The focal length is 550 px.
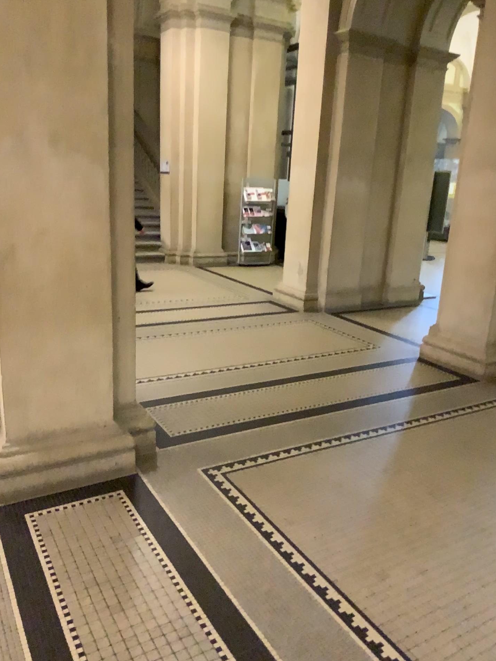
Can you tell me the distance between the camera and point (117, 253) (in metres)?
2.79

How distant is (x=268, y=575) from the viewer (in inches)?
90.4

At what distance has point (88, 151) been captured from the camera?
258cm

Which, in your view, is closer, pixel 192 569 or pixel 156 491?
pixel 192 569

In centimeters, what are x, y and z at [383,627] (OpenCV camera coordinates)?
(51, 110, 207)

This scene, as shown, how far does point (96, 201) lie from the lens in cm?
266

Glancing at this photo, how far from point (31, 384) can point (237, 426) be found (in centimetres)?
144

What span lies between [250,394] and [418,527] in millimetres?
1803

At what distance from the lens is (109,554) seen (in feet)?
7.78

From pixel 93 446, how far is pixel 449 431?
2.33 metres

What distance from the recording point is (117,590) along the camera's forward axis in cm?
217

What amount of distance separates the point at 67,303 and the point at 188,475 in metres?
1.13

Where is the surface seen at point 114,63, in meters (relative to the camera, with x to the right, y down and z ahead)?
(-0.63, -1.26, 2.60)

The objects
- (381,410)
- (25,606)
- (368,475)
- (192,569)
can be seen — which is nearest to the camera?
(25,606)

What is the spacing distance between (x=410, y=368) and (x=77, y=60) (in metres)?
3.64

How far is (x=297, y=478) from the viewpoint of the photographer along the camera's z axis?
308cm

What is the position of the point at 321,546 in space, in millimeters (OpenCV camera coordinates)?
(328, 968, 2495)

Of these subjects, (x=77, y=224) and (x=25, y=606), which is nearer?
(x=25, y=606)

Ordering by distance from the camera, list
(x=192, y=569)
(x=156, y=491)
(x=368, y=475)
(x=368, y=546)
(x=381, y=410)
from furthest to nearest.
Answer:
(x=381, y=410) → (x=368, y=475) → (x=156, y=491) → (x=368, y=546) → (x=192, y=569)

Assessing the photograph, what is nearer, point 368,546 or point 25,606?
point 25,606

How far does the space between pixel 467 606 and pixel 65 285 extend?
224cm

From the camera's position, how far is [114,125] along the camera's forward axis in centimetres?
267

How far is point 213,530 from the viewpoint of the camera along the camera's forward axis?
256cm
